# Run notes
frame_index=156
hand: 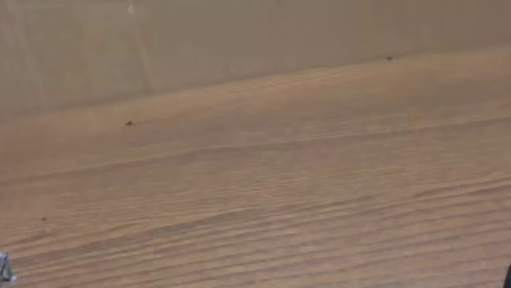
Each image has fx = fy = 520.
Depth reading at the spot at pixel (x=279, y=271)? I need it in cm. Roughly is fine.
36
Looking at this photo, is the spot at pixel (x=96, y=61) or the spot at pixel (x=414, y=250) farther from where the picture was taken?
spot at pixel (x=96, y=61)
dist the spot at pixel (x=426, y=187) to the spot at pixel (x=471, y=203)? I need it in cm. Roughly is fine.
3
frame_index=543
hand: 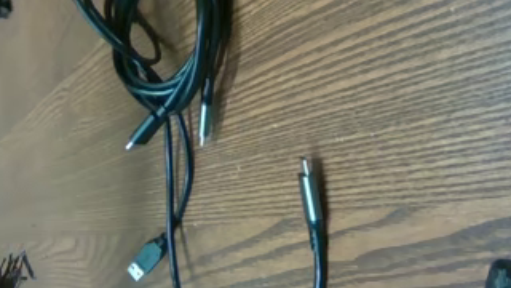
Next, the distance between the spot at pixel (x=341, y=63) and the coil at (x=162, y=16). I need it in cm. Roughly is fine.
17
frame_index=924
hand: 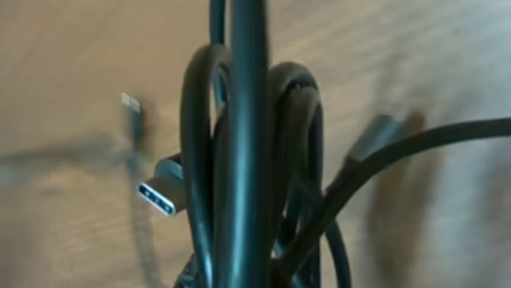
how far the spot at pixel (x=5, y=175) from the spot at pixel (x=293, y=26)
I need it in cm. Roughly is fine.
28
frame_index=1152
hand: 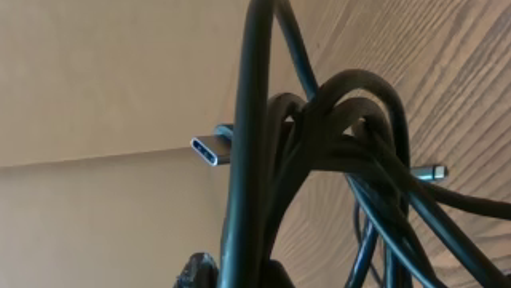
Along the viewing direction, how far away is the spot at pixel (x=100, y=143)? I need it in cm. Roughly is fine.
95
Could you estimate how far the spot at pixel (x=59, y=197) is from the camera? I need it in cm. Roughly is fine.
102
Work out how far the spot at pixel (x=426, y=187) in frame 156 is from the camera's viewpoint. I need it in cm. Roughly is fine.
40
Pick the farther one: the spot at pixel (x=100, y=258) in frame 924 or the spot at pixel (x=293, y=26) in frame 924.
spot at pixel (x=100, y=258) in frame 924
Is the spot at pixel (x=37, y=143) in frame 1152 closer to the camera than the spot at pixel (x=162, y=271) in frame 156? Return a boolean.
False
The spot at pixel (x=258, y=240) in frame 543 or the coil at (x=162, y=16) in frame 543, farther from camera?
coil at (x=162, y=16) in frame 543
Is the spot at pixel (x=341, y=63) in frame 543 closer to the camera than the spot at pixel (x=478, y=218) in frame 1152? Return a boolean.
True
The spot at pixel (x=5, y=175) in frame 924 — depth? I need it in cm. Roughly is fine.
40
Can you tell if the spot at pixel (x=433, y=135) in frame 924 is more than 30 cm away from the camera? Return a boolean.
False
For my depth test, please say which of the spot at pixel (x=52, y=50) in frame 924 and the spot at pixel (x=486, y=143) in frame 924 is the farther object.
spot at pixel (x=52, y=50) in frame 924
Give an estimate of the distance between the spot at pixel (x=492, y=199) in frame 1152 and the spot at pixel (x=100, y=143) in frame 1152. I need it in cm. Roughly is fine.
76
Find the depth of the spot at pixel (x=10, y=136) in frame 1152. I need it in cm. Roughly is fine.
85
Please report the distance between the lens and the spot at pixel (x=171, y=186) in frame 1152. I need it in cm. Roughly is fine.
109
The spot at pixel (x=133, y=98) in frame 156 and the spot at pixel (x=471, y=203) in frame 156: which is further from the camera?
spot at pixel (x=133, y=98) in frame 156
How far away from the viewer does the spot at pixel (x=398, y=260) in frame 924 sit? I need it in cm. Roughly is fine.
21
